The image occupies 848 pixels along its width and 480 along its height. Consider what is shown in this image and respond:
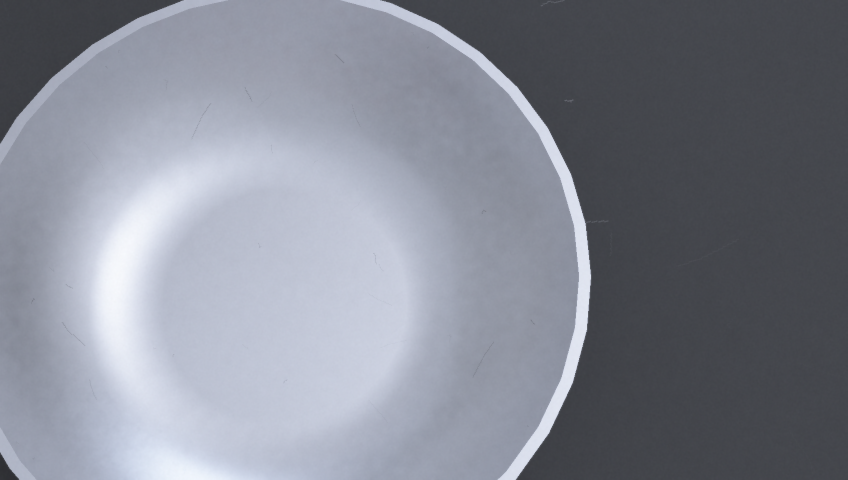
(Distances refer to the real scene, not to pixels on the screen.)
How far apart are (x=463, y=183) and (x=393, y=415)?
0.07 metres

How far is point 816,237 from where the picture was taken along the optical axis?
423 mm

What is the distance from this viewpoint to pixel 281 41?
0.42 metres

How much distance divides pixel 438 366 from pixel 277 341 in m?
0.04

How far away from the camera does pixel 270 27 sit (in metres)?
0.41

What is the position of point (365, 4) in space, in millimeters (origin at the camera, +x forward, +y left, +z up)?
(406, 16, 64)

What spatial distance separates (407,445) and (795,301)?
4.56 inches

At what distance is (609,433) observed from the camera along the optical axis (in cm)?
40.6

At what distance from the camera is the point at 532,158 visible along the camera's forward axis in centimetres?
39.8

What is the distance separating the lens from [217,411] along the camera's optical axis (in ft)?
1.32

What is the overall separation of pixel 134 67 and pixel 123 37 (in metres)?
0.01

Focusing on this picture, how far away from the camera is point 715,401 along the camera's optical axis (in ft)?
1.34

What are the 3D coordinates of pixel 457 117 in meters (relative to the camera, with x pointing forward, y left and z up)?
(0.412, -0.009, 0.034)

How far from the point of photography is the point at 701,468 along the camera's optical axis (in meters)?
0.40

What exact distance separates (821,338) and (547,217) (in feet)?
0.28

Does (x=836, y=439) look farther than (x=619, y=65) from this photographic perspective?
No

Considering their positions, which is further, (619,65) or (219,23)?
(619,65)

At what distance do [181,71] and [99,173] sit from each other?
36mm

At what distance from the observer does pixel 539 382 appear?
1.255ft

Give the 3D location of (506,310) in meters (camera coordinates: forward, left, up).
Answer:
(0.402, -0.022, -0.019)
